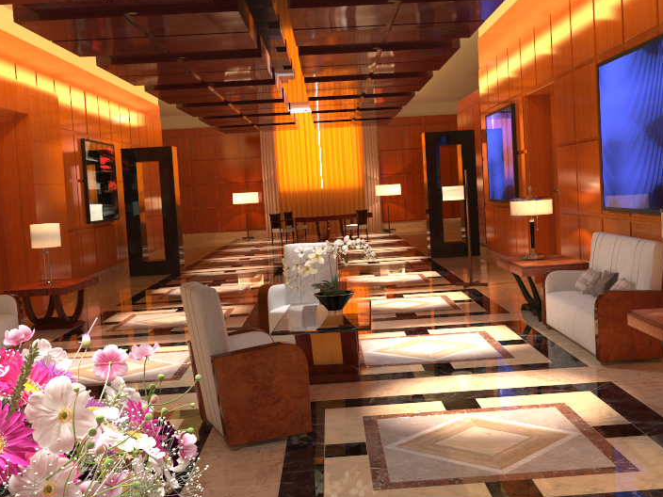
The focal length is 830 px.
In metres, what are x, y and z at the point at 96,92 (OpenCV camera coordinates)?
(-4.33, -2.88, 15.53)

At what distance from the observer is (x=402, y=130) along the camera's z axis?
27.8 m

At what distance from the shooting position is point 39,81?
40.6ft

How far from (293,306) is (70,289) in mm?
3745

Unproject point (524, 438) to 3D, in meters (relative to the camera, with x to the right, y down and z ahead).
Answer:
(1.12, 1.10, 4.81)

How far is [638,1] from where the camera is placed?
7080mm

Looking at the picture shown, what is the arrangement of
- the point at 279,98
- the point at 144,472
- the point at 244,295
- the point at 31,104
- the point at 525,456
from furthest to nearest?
the point at 279,98
the point at 244,295
the point at 31,104
the point at 525,456
the point at 144,472

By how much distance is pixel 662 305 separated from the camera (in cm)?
639

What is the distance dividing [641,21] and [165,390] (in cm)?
504

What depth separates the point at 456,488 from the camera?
4110mm

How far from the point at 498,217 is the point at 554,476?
977cm

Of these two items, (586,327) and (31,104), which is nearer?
(586,327)

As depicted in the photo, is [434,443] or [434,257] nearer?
[434,443]

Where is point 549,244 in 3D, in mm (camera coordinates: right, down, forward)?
(3063, -60, 11611)

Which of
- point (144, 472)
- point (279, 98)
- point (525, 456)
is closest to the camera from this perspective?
point (144, 472)

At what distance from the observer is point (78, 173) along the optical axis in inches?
553

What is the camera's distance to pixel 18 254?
37.9 feet

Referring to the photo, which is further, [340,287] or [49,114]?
[49,114]

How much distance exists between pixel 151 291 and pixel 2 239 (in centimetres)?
278

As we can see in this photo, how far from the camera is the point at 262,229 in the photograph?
2802 cm

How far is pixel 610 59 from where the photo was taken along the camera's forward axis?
7.70m

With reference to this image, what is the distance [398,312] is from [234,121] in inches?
474

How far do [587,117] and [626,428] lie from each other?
15.3ft
